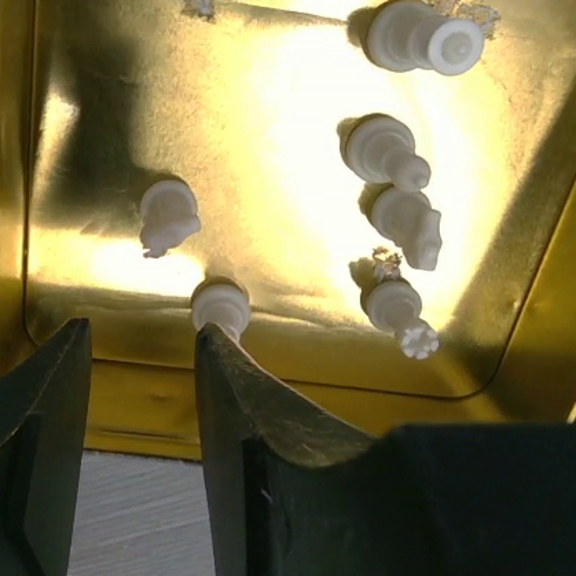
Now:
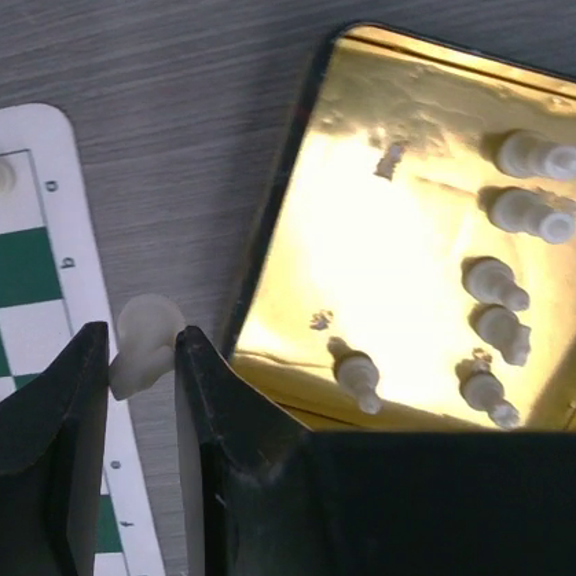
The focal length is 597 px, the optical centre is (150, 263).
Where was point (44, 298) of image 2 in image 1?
out of view
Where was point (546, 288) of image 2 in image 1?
[461, 146]
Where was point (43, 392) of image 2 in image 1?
on the gripper
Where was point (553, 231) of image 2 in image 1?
[450, 54]
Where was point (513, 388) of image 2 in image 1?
[434, 292]
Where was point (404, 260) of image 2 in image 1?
[256, 138]
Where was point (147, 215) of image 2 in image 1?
out of view
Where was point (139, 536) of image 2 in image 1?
hidden
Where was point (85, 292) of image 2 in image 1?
out of view
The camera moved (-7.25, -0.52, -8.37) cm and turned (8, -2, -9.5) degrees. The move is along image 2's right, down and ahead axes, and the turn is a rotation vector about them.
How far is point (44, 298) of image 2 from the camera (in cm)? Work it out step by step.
Match in image 1: out of view, so can't triangulate
Depth by eye: about 29.5 cm
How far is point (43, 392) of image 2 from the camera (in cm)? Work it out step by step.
Match in image 1: it moves with the camera, so can't triangulate
Depth by eye: about 9.6 cm
